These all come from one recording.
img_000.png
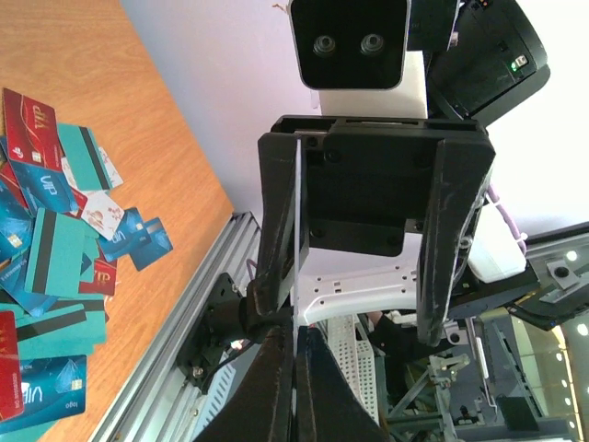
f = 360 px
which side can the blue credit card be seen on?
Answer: left
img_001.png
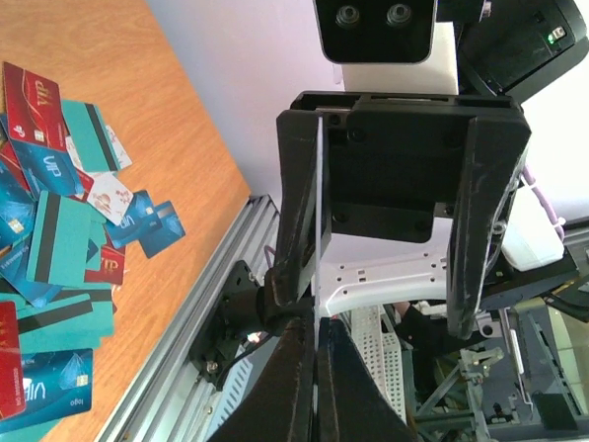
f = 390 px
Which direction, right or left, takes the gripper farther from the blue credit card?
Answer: right
